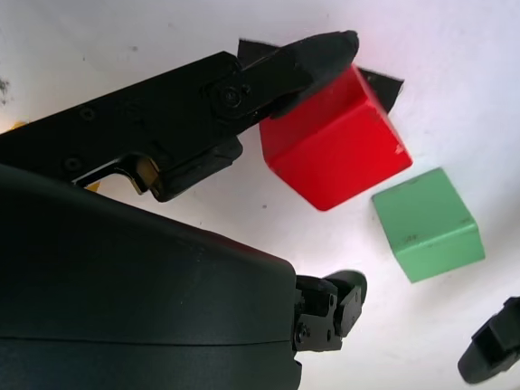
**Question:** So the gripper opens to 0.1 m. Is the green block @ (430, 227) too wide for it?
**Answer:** Nope

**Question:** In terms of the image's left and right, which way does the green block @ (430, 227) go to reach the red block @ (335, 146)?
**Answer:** left

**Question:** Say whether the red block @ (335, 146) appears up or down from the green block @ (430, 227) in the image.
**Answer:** up

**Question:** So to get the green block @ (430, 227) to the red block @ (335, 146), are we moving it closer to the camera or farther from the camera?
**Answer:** closer

